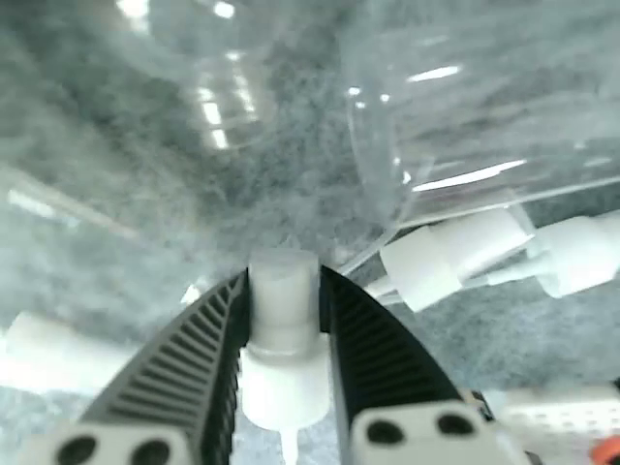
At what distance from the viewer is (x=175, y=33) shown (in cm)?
11.6

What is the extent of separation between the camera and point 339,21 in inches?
4.59

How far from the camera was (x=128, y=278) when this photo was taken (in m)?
0.152

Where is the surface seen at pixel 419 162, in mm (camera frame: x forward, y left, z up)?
(137, -35, 23)

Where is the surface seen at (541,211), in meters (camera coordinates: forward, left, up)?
(0.147, -0.078, 0.008)

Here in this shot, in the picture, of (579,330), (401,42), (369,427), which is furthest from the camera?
(579,330)

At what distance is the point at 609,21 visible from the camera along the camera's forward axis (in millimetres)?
121

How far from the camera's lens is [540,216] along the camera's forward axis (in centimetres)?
14.8

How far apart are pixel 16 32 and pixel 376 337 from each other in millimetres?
120

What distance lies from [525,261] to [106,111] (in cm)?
14.0

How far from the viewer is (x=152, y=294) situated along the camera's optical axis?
156 mm

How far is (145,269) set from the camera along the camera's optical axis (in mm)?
151

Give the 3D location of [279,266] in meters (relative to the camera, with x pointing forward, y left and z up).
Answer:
(0.121, 0.008, -0.009)

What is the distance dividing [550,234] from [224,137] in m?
0.107

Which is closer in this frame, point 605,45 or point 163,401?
point 163,401

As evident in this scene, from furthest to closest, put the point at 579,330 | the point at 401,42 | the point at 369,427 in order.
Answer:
the point at 579,330 → the point at 401,42 → the point at 369,427

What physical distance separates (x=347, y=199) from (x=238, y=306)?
5.1 cm

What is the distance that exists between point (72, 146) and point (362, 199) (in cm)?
8.9

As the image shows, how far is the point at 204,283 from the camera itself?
0.155 m

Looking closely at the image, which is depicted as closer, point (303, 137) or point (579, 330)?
point (303, 137)

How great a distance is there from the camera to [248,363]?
12.6 cm

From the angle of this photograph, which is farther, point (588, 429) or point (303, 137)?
point (588, 429)
